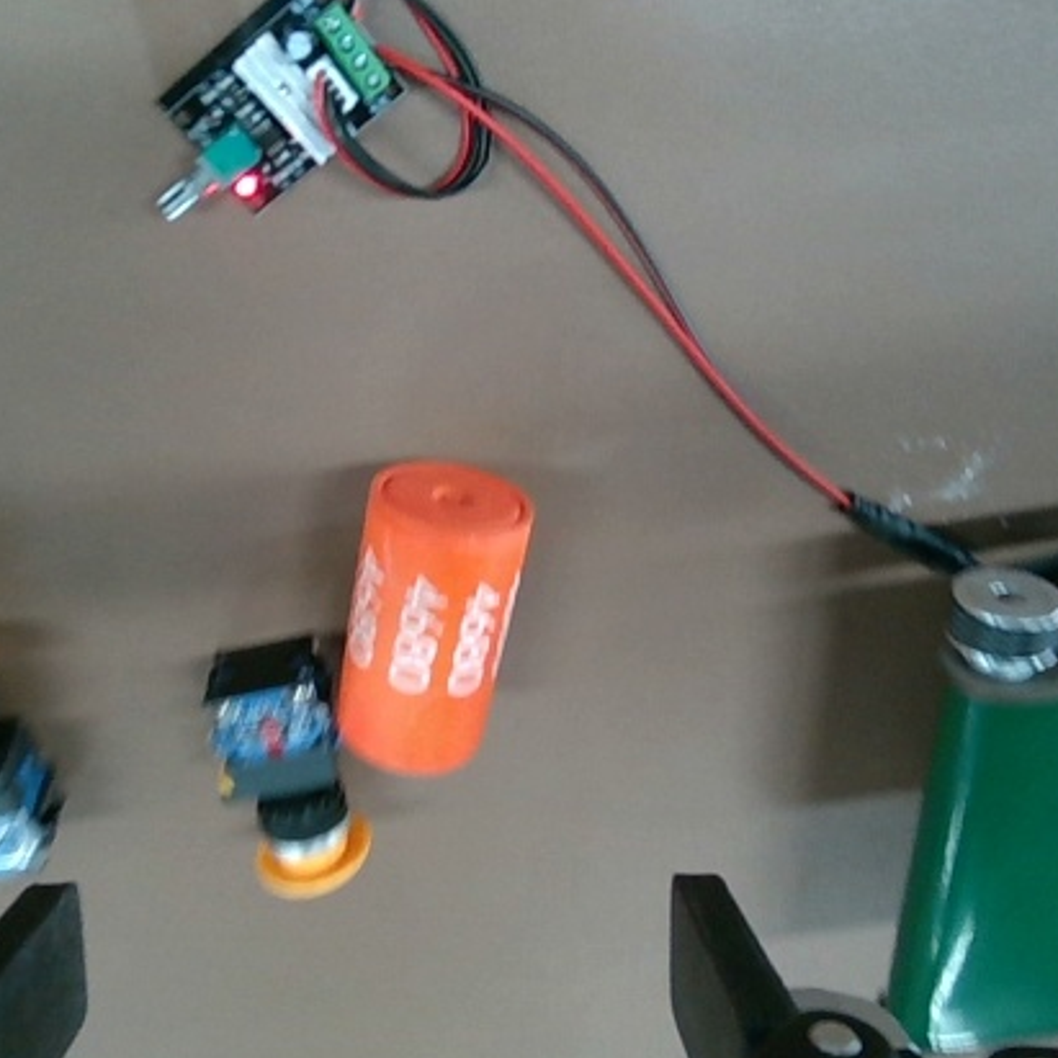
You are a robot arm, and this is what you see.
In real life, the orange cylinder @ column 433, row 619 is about 9.1cm long.
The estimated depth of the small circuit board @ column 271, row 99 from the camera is 23.7cm.
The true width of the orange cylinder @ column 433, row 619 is 4.5cm.
